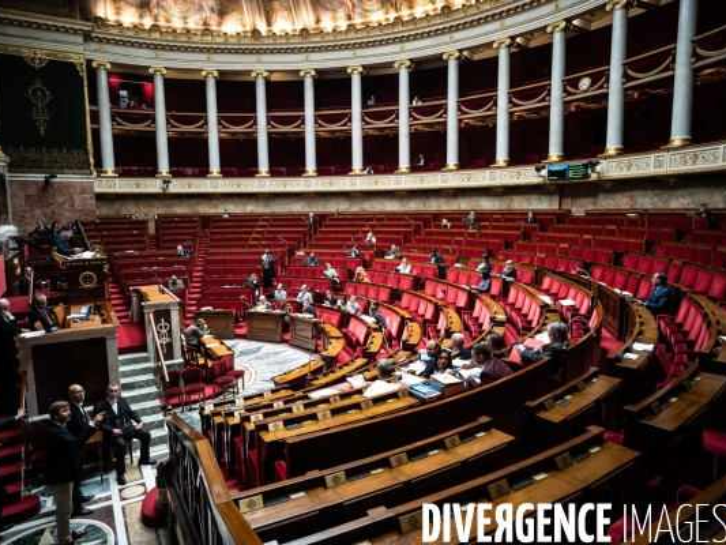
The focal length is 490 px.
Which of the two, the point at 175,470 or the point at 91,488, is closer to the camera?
the point at 175,470

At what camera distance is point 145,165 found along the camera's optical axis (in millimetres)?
24939

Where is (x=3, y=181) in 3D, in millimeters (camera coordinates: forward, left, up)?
(12812, 9416, 2372)

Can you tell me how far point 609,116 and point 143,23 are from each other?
19436 mm

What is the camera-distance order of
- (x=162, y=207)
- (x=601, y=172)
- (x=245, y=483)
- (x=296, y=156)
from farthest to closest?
1. (x=296, y=156)
2. (x=162, y=207)
3. (x=601, y=172)
4. (x=245, y=483)

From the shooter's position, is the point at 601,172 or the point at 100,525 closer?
the point at 100,525

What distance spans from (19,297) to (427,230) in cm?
1236

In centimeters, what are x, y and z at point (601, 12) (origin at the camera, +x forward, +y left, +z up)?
(1637, -808, 879)

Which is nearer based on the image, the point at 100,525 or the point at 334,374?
the point at 100,525

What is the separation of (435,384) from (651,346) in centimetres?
219

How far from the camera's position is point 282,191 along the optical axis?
22.1 metres

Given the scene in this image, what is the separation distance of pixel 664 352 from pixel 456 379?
279 cm

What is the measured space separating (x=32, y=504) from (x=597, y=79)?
59.6 ft

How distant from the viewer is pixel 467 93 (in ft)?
77.0

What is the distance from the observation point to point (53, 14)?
59.8 feet

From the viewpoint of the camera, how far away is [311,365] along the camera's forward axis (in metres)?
8.31

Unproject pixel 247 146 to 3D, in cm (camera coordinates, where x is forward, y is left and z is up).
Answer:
(2594, 617, 671)

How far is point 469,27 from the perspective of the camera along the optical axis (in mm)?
19084

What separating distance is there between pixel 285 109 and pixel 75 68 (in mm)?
9990

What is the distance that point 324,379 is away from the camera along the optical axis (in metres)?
6.87

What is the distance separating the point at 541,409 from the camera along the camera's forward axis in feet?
11.6

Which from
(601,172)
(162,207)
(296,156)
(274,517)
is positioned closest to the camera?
(274,517)

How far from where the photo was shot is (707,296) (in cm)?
728
